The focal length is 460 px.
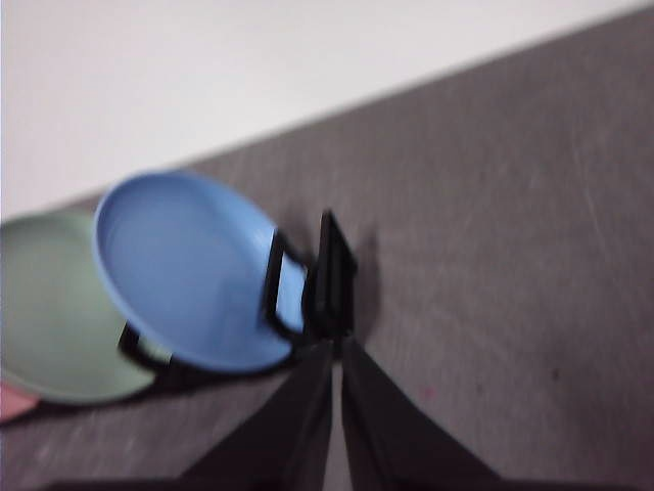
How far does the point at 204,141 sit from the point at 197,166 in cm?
4.8

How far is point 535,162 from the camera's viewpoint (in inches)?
18.98

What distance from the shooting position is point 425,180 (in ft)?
1.73

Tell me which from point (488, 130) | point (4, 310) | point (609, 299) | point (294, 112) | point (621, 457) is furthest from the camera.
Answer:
point (294, 112)

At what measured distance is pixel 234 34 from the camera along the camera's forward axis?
68.4 cm

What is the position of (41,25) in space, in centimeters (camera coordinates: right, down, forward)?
(-43.1, -32.2, 67.5)

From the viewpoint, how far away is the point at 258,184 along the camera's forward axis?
2.168 feet

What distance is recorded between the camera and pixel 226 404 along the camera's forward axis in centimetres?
40.5

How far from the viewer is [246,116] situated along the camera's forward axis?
768 millimetres

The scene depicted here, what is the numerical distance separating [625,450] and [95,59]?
0.80 metres

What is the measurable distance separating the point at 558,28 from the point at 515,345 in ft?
1.77

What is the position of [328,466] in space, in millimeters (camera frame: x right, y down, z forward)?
(-5, 160, 332)

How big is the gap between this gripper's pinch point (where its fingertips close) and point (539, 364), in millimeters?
258

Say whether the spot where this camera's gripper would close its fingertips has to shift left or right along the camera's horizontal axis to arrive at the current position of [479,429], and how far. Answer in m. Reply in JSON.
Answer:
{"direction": "right", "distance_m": 0.097}

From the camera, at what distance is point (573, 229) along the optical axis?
402mm

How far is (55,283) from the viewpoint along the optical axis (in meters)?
0.43

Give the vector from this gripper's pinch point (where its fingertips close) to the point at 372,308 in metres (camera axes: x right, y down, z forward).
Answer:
(0.033, 0.029, 0.298)

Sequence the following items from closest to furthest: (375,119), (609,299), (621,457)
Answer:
(621,457)
(609,299)
(375,119)

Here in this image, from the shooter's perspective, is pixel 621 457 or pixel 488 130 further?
pixel 488 130

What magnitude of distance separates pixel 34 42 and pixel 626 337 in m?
0.84

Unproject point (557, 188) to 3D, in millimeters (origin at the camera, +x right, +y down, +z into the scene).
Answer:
(213, -53, 444)

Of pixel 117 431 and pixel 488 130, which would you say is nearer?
pixel 117 431

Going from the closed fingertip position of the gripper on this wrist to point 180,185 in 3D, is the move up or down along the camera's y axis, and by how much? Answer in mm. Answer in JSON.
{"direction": "up", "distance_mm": 83}

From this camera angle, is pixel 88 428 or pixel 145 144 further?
pixel 145 144

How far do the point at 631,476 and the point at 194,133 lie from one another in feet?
2.43

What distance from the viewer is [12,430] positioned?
476mm

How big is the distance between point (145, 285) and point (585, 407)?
1.051 feet
